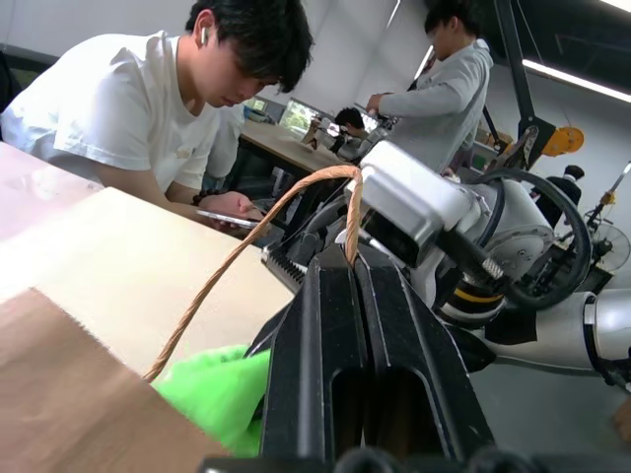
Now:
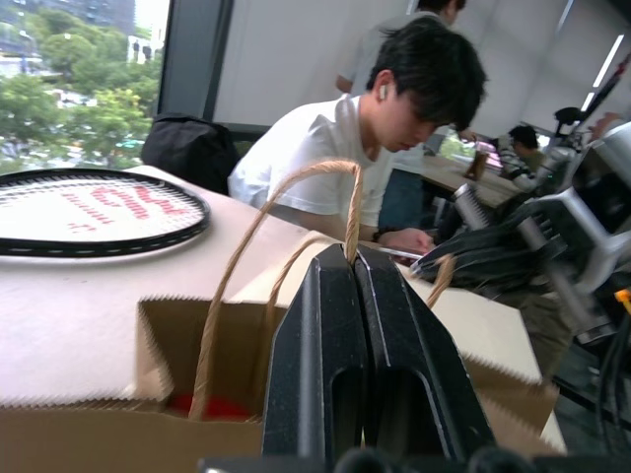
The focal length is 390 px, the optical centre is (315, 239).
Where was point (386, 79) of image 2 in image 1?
[208, 20]
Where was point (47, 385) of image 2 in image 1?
out of view
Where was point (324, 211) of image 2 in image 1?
[131, 165]
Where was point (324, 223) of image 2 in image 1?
[130, 180]
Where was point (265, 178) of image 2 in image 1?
[53, 120]
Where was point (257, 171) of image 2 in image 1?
[42, 111]
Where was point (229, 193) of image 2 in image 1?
[3, 135]
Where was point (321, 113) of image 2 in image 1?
[127, 47]
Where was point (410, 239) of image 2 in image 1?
[232, 204]
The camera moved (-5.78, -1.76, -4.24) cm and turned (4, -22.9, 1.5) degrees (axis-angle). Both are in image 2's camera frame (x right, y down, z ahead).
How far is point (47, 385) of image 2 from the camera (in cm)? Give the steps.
Same point in image 1: out of view, so can't triangulate
Depth ≈ 27.4 cm
